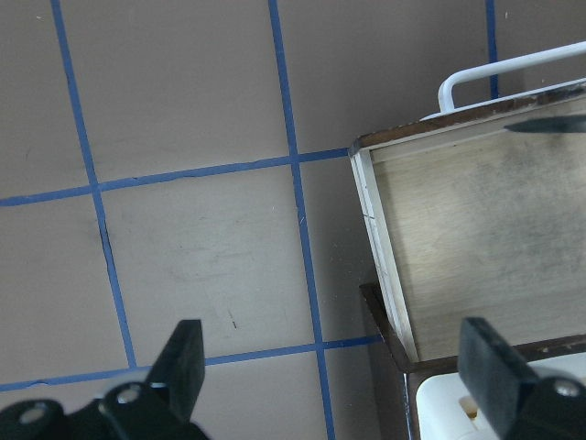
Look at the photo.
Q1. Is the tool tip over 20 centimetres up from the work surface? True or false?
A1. true

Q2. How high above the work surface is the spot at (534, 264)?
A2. 12.6 centimetres

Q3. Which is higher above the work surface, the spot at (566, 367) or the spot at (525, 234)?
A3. the spot at (566, 367)

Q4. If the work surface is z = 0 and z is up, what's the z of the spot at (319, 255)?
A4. 0.0 centimetres

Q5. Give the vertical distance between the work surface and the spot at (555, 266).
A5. 12.7 centimetres

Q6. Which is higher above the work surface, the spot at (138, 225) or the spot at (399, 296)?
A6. the spot at (399, 296)

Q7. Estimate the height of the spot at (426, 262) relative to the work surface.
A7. 12.3 centimetres

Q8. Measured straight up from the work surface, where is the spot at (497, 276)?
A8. 12.6 centimetres

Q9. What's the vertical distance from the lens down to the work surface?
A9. 51.0 centimetres

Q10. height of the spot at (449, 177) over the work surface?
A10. 11.3 centimetres

